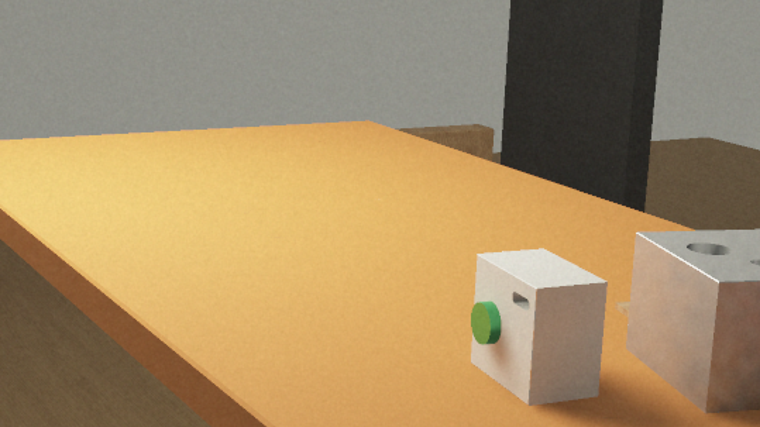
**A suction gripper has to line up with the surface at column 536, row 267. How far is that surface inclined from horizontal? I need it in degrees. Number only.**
0

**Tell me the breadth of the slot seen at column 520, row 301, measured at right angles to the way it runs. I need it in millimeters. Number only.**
7

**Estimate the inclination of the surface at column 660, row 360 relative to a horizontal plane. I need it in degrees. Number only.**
90

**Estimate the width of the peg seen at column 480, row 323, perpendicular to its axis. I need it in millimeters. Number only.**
24

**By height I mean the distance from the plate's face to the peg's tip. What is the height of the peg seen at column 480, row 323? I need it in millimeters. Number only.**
7

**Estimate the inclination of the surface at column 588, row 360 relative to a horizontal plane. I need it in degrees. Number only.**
90

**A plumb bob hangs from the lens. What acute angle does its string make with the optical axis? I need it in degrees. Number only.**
76

